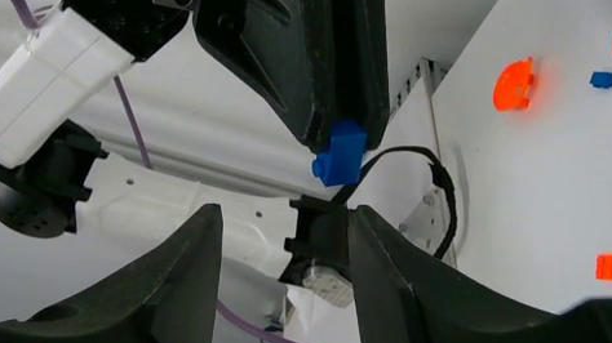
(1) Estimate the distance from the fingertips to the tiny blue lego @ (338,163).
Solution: 1.0 inches
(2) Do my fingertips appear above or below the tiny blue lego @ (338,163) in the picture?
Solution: below
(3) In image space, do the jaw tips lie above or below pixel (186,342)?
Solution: above
